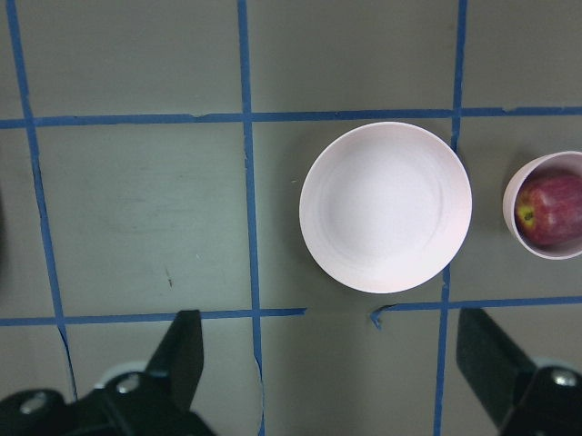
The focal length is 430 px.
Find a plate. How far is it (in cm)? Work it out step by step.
Location: (386, 208)
Edges: (299, 208), (471, 208)
Span in the image = 471 - 299 = 172 px
True span ≈ 19.4 cm
Distance from the camera = focal length * true span / span in the image = 430 * 19.4 / 172 = 48.5 cm
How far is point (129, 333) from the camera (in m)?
0.521
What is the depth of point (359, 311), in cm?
53.0
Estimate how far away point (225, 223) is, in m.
0.496
